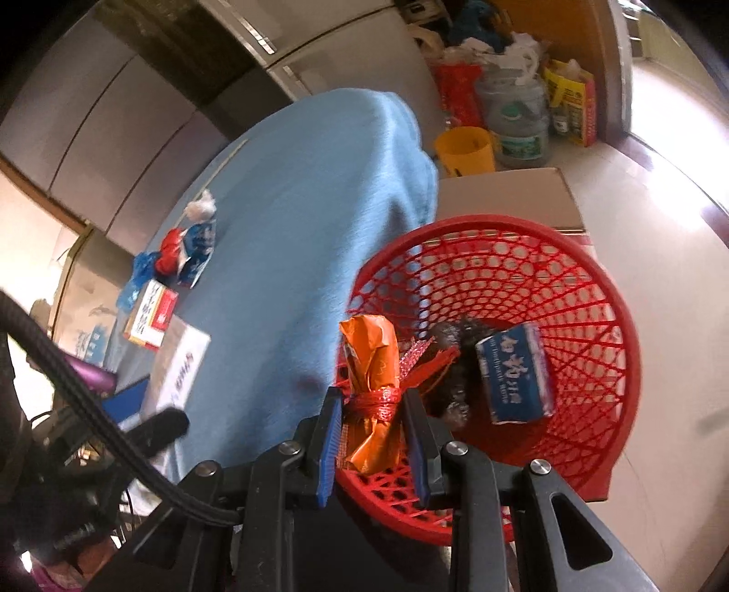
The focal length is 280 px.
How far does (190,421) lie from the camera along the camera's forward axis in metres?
0.204

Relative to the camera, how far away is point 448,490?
6.6 cm

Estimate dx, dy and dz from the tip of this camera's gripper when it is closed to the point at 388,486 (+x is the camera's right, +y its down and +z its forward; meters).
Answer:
(0.013, 0.086, 0.052)

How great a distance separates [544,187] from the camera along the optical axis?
320mm

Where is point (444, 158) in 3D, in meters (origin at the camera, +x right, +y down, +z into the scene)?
(0.241, -0.515, 0.760)

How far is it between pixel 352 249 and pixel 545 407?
21.3 cm

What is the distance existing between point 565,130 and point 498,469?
129.0 cm

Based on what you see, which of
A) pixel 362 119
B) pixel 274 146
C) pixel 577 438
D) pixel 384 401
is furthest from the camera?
pixel 274 146

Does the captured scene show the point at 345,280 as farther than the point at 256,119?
No

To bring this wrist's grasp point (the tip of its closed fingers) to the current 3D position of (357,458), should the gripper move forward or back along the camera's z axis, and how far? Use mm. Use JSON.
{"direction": "back", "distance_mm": 28}

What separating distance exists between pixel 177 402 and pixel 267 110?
5.237ft

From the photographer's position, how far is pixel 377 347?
0.115 metres

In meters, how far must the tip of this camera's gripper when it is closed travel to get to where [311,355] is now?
0.066

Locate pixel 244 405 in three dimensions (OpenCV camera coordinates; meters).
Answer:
(-0.091, 0.062, 0.184)

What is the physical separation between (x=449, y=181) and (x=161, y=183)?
2.905 ft

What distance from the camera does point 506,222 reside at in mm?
191

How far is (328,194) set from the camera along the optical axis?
0.232 m

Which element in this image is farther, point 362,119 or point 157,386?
point 362,119

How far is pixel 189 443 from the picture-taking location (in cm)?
19.5

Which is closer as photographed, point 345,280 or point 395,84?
point 345,280

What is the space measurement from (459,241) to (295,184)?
7.34 inches

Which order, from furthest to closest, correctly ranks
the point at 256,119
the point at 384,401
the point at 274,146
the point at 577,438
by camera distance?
the point at 256,119 → the point at 274,146 → the point at 577,438 → the point at 384,401

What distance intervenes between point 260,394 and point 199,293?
0.575ft

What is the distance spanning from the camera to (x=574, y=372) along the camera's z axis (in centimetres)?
19.9

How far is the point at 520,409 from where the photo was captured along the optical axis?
215mm

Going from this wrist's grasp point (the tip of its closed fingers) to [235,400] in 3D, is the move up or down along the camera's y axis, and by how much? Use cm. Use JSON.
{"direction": "down", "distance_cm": 2.4}

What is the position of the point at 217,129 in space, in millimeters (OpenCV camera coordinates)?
(-476, -601, 629)
